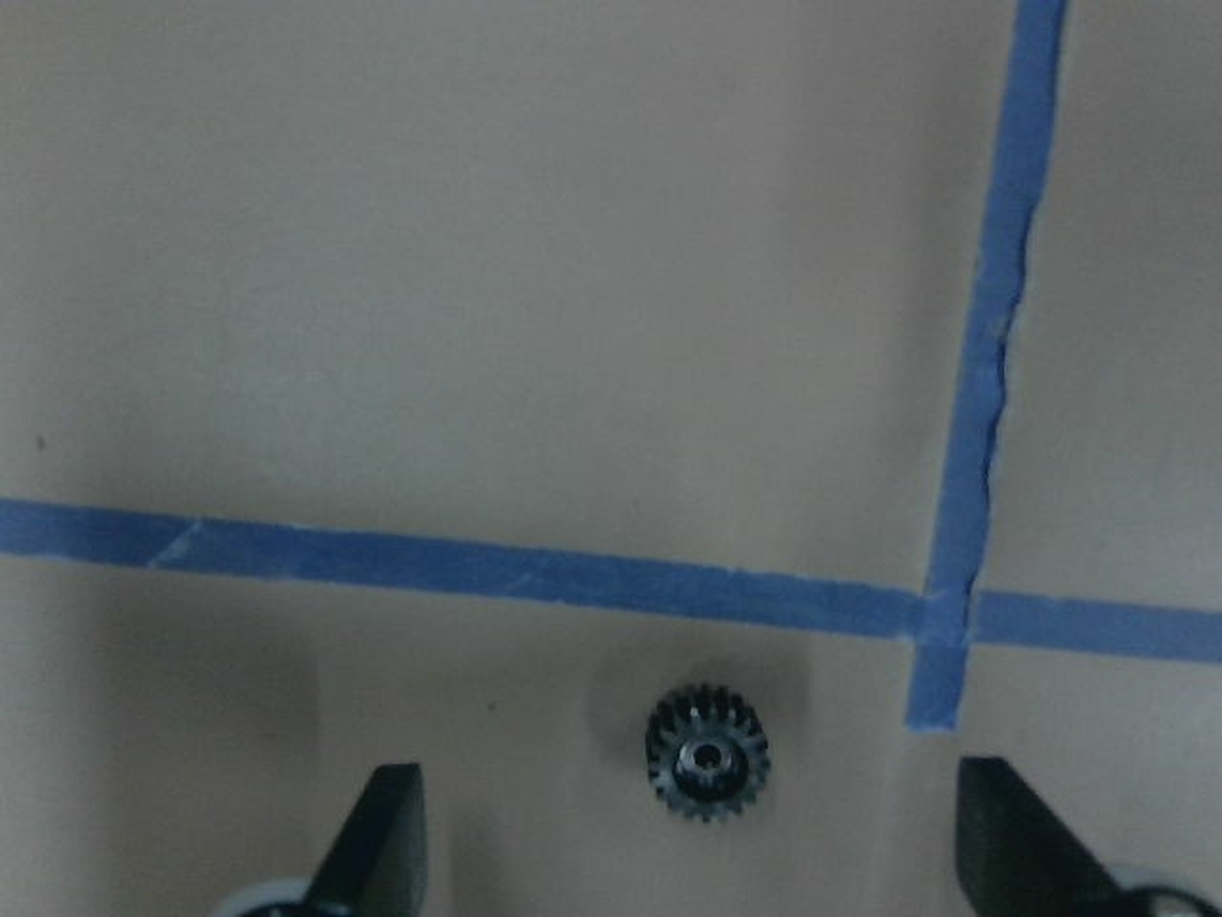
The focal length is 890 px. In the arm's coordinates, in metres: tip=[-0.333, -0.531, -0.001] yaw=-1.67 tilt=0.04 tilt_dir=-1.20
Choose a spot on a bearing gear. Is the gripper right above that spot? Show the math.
Bearing gear: pixel (709, 755)
Going straight down, the gripper lands at: (684, 779)
Error right in the picture ≈ 0.005 m
Error up in the picture ≈ 0.003 m
Picture right, in the arm's axes = (cos(yaw), sin(yaw)) = (cos(-1.67), sin(-1.67)) = (-0.099, -0.995)
Picture up, in the arm's axes = (-sin(yaw), cos(yaw)) = (0.995, -0.099)
Move = error right × picture right + error up × picture up = 0.005 × (-0.099, -0.995) + 0.003 × (0.995, -0.099) = (0.002, -0.005) m
Goal = tip + move = (-0.333, -0.531) + (0.002, -0.005) = (-0.331, -0.536) m
Distance to move = √(0.002² + (-0.005)²) = 0.005 m
Lined up (within 0.02 m)? 0.005 < 0.02, so yes
